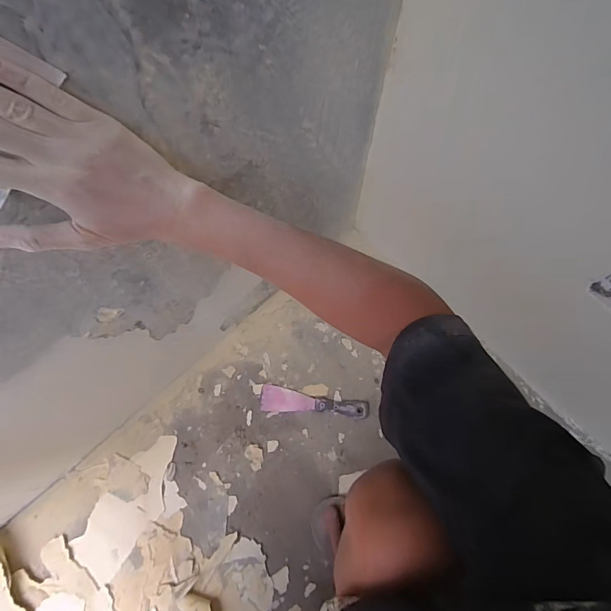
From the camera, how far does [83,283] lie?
1.215ft

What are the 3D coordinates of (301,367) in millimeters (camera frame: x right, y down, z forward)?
(-6, 123, 729)

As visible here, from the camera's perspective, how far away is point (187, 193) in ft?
0.92

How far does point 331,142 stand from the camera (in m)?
0.50

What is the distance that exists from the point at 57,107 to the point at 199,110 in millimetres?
120

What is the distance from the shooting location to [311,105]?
0.42 meters

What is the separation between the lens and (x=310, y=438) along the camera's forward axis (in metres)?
0.69

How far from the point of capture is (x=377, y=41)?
1.325 ft

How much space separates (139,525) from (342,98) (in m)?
0.75

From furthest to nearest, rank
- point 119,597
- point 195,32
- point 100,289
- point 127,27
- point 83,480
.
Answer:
point 83,480 → point 119,597 → point 100,289 → point 195,32 → point 127,27

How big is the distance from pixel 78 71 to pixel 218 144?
14.0cm

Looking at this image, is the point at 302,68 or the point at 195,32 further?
the point at 302,68

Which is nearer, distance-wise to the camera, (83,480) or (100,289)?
(100,289)

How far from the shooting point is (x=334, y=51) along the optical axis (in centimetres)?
37.8

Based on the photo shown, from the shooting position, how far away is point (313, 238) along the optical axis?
0.959 feet

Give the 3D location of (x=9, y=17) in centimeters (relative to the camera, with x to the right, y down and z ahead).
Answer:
(-16.0, -15.6, 19.7)

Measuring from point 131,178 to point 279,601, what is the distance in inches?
26.35

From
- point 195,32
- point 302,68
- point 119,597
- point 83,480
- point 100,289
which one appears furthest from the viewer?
point 83,480

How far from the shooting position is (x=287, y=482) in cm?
66.7

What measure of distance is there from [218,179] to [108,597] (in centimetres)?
69.3

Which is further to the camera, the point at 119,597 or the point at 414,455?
the point at 119,597

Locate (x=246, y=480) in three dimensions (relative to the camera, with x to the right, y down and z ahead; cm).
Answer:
(-10.3, 31.1, 66.9)

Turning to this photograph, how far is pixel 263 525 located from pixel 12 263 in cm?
55.7
